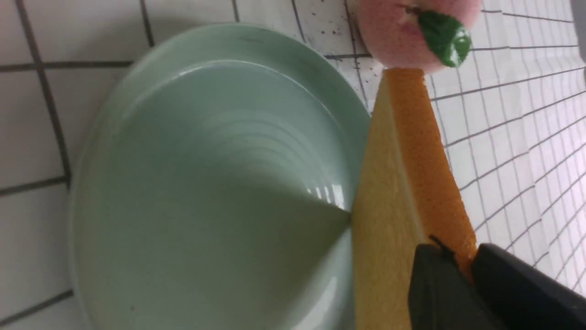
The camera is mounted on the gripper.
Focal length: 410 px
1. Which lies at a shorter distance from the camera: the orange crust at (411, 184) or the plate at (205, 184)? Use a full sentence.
Of the orange crust at (411, 184) and the plate at (205, 184), the lower depth value goes to the orange crust.
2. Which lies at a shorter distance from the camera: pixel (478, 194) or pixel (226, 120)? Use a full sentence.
Of pixel (478, 194) and pixel (226, 120), the lower depth value goes to pixel (226, 120).
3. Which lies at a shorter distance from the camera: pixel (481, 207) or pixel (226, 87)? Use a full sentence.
Of pixel (481, 207) and pixel (226, 87), the lower depth value goes to pixel (226, 87).
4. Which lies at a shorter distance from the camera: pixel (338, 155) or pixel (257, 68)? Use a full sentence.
Of pixel (338, 155) and pixel (257, 68), the lower depth value goes to pixel (257, 68).
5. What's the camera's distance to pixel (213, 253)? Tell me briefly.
The range from the camera to pixel (213, 253) is 18.5 centimetres.
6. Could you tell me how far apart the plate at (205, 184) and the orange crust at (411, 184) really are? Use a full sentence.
The straight-line distance between the plate at (205, 184) and the orange crust at (411, 184) is 9.8 centimetres.
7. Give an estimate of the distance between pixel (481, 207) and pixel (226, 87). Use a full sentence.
The vector from pixel (481, 207) to pixel (226, 87) has a length of 30.4 centimetres.
